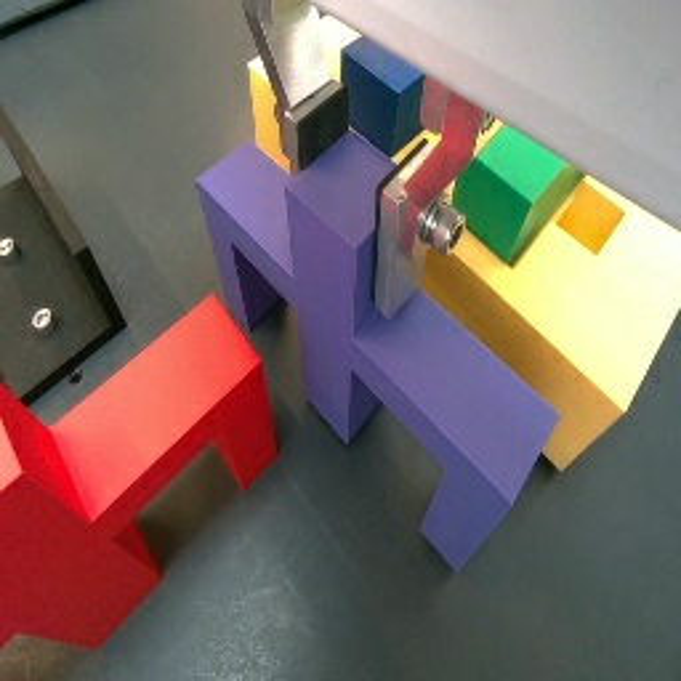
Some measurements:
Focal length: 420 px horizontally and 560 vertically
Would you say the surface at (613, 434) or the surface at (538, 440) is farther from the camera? surface at (613, 434)
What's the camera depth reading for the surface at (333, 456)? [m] 0.200
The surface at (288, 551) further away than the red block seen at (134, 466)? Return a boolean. true
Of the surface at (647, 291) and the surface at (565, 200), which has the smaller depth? surface at (647, 291)
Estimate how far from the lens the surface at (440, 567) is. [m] 0.180
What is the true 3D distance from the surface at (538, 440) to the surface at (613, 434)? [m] 0.107
